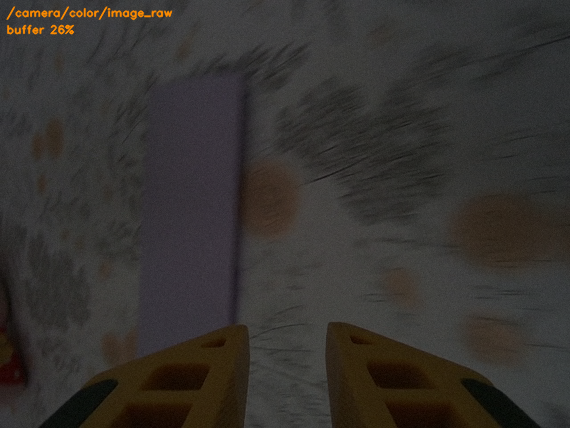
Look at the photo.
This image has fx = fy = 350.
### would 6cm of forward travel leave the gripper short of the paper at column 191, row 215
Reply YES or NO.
YES.

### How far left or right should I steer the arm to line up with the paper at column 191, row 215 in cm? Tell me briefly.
Measured left/right from the fingertips, the paper at column 191, row 215 sits 5.9cm to the left.

